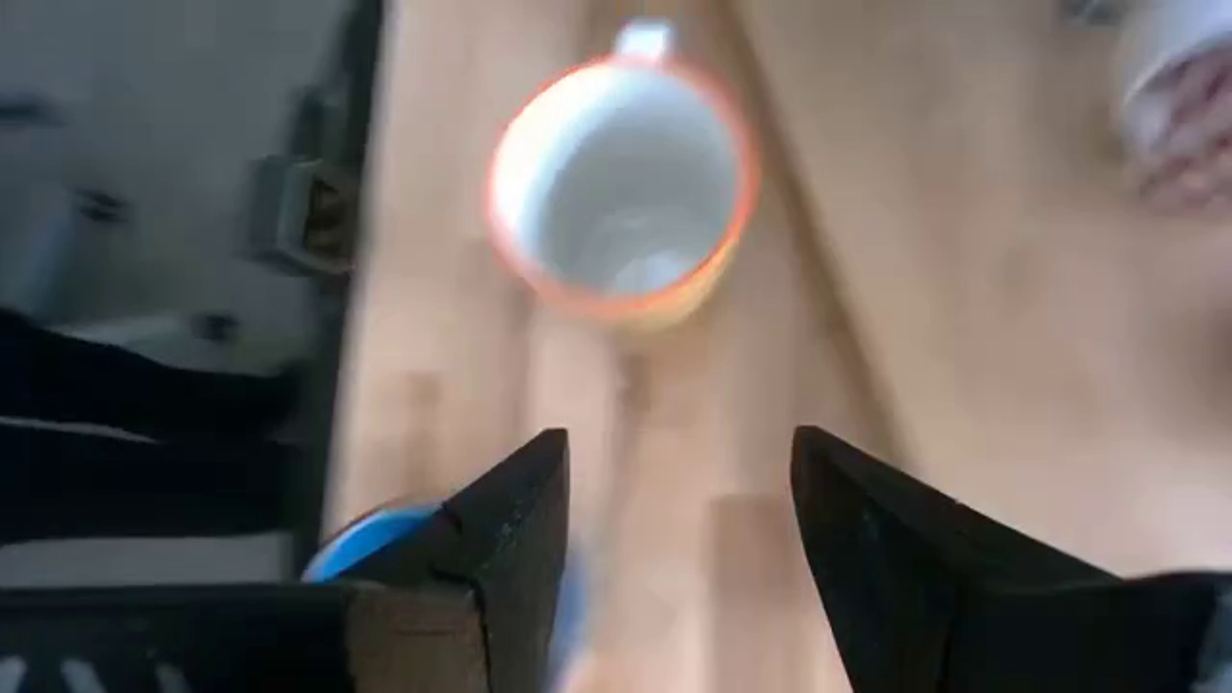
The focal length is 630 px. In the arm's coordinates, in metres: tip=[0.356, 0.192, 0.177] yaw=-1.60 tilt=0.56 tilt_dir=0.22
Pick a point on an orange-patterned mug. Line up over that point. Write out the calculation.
Orange-patterned mug: pixel (605, 153)
Going straight down, the gripper lands at: (710, 461)
Error right in the image ≈ -0.032 m
Error up in the image ≈ 0.106 m
Image right, in the arm's axes = (cos(yaw), sin(yaw)) = (cos(-1.60), sin(-1.60)) = (-0.029, -1.000)
Image up, in the arm's axes = (-sin(yaw), cos(yaw)) = (1.000, -0.029)
Move = error right · image right + error up · image up = -0.032 · (-0.029, -1.000) + 0.106 · (1.000, -0.029) = (0.107, 0.029) m
New position = tip + move = (0.356, 0.192) + (0.107, 0.029) = (0.463, 0.221) m
Distance to move = √(0.107² + 0.029²) = 0.111 m
Lined up before the move (within 0.02 m)? 0.111 ≥ 0.02, so no
